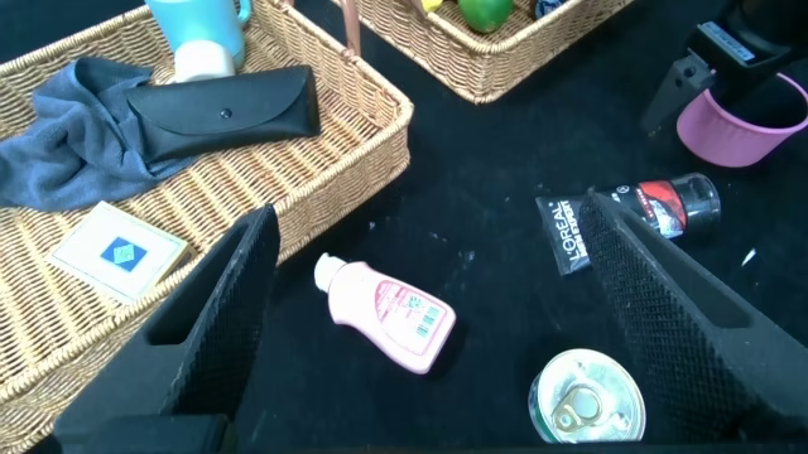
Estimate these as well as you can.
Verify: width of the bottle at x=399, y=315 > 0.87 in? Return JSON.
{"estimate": true}
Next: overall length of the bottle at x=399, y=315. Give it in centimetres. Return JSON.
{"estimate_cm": 11.0}
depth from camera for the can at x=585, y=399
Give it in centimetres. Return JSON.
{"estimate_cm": 25.9}
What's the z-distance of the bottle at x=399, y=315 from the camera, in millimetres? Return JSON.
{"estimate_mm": 292}
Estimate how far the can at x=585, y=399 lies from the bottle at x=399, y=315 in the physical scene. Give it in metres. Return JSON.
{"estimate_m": 0.131}
